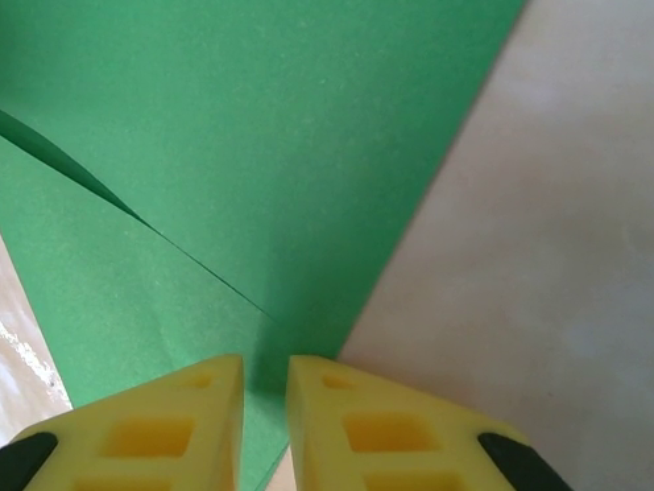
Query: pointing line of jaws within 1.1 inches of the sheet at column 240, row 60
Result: no
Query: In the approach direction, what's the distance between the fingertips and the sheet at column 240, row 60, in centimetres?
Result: It's 1.2 centimetres.
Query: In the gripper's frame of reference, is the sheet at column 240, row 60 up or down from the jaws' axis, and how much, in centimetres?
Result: It's 5.4 centimetres up.
